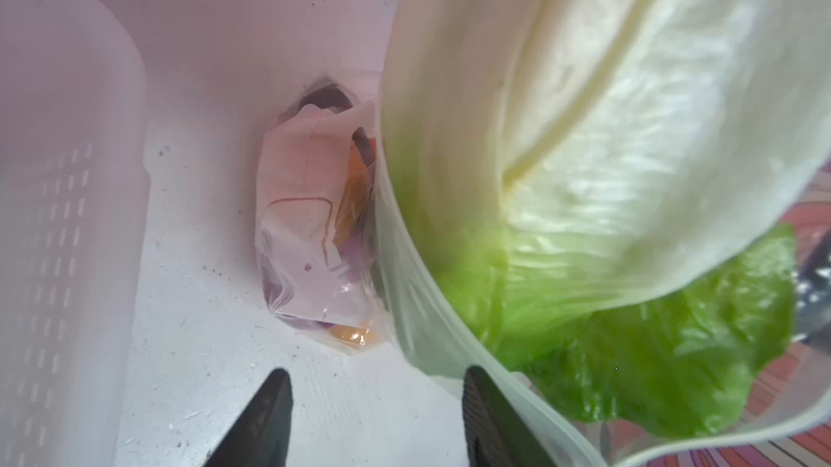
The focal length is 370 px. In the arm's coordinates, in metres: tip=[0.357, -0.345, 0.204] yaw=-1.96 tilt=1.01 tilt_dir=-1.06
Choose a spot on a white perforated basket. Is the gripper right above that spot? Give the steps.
White perforated basket: pixel (1, 182)
Where the gripper would land: (157, 333)
Gap right in the picture: about -0.080 m
Gap up in the picture: about 0.074 m
Picture right, in the arm's axes = (cos(yaw), sin(yaw)) = (cos(-1.96), sin(-1.96)) = (-0.379, -0.925)
Picture up, in the arm's axes = (-sin(yaw), cos(yaw)) = (0.925, -0.379)
Move = gap right * picture right + gap up * picture up = -0.080 * (-0.379, -0.925) + 0.074 * (0.925, -0.379) = (0.099, 0.046) m
New position = tip + move = (0.357, -0.345) + (0.099, 0.046) = (0.456, -0.299) m
Distance to move = sqrt(0.099^2 + 0.046^2) = 0.109 m
Lined up (within 0.02 m)? 0.109 >= 0.02, so no
